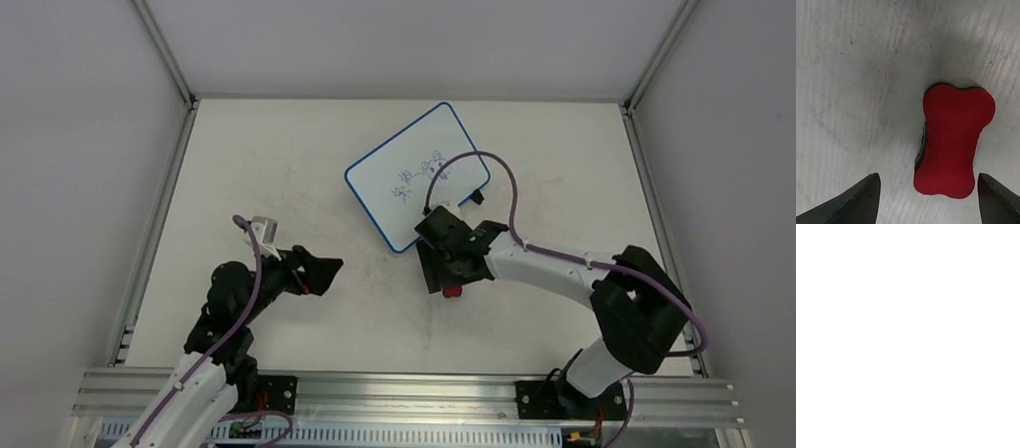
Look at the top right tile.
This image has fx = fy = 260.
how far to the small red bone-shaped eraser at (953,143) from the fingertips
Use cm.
2.6
